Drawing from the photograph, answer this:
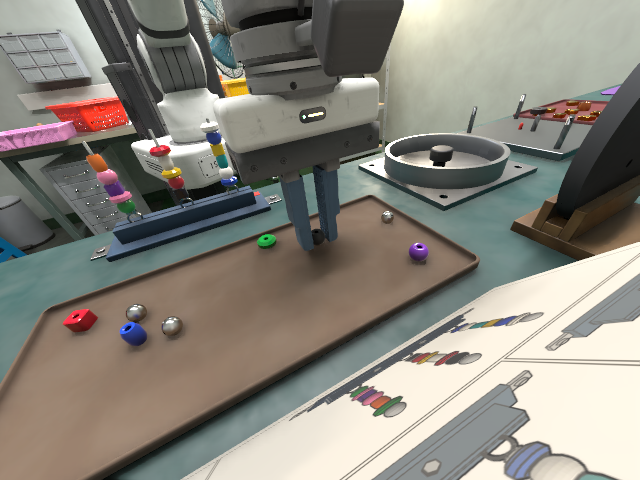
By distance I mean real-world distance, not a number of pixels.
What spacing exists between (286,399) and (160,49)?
2.177 ft

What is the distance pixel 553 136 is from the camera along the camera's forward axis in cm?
41.1

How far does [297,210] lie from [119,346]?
173mm

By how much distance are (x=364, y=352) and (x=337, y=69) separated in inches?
6.28

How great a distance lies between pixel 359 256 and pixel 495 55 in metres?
2.205

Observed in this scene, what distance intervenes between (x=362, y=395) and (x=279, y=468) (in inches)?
1.58

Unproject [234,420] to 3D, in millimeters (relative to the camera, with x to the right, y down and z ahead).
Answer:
(-50, 105, 137)

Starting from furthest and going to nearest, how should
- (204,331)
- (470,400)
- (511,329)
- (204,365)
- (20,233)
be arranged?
(20,233)
(204,331)
(204,365)
(511,329)
(470,400)

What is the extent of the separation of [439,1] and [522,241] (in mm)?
2511

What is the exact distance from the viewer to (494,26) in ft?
5.101

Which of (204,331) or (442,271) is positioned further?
(442,271)

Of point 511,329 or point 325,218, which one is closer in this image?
point 511,329

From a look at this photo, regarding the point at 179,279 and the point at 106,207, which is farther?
the point at 106,207

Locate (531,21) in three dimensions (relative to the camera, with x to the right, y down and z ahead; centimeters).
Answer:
(125.6, -129.8, 139.4)

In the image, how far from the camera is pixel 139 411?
0.142m

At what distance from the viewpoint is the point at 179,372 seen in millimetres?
159

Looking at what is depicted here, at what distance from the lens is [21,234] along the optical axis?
1.798m

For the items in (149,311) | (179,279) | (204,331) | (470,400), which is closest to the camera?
(470,400)

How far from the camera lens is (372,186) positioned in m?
0.361

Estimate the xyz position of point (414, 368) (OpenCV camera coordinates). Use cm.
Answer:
(3.9, 5.4, 9.8)

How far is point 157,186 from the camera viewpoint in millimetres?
2306

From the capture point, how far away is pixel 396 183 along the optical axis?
34.4 centimetres

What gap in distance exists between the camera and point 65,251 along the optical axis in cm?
30.5
